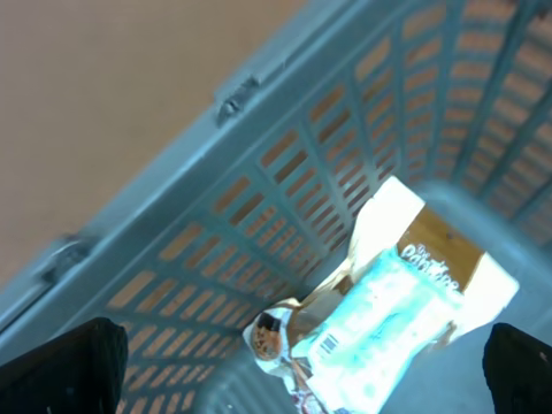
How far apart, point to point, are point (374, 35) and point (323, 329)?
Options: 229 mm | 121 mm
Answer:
229 mm
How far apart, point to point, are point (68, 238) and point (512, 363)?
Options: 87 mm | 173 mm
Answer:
173 mm
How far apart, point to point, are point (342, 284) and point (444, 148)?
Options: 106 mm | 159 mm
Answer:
159 mm
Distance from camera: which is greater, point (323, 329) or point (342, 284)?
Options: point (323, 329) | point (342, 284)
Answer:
point (342, 284)
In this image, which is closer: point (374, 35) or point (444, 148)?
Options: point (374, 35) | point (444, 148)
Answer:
point (374, 35)
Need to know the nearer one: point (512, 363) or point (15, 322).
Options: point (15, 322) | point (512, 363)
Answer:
point (512, 363)
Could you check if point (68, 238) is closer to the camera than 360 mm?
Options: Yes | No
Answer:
Yes
